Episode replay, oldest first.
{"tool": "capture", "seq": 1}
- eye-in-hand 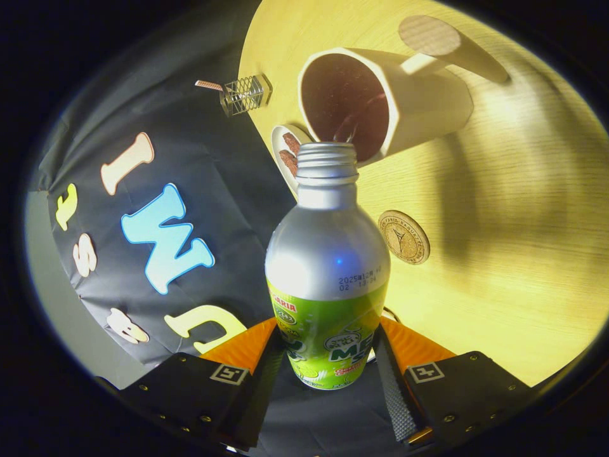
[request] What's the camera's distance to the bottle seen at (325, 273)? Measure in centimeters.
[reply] About 7.9 cm.
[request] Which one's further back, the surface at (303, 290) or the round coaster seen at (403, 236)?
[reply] The round coaster seen at (403, 236).
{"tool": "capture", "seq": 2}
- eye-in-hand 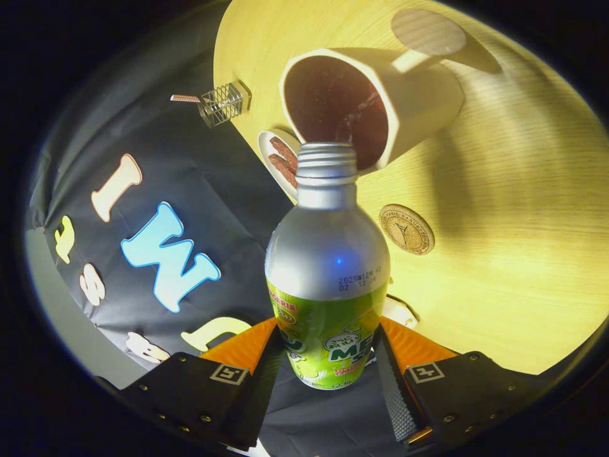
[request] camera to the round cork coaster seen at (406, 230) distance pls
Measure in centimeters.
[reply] About 26.5 cm.
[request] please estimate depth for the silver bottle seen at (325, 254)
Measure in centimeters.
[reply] About 8.0 cm.
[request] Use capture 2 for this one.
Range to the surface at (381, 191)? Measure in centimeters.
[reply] About 27.2 cm.
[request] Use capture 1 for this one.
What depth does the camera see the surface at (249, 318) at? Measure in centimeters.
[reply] About 65.5 cm.
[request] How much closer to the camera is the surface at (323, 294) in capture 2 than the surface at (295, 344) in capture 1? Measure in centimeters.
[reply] 2.2 cm.
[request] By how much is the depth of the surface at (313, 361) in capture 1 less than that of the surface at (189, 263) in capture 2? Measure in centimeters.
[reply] 49.9 cm.
